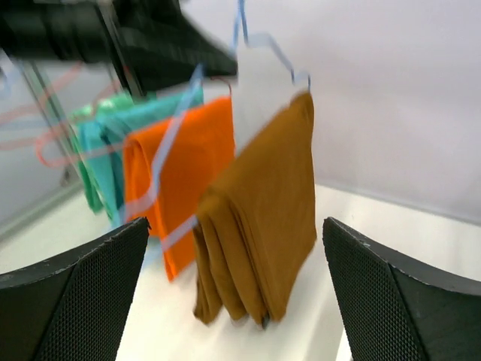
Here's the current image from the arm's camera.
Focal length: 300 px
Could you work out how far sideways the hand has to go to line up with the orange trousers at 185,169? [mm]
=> 87 millimeters left
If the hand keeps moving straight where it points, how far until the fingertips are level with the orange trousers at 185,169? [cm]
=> 25.1 centimeters
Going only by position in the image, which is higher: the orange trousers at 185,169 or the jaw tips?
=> the orange trousers at 185,169
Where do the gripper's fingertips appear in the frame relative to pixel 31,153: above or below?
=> below
